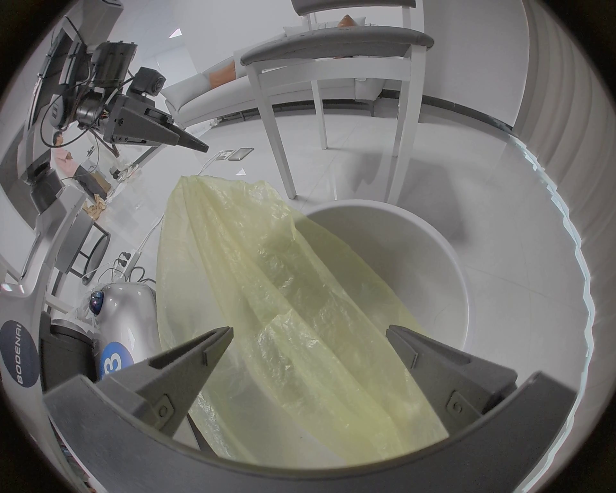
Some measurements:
the spot at pixel 278,105 depth estimate	1299mm
closer to camera (the spot at pixel 247,121 vs the spot at pixel 450,330)	The spot at pixel 450,330
distance camera to the spot at pixel 353,165	624mm
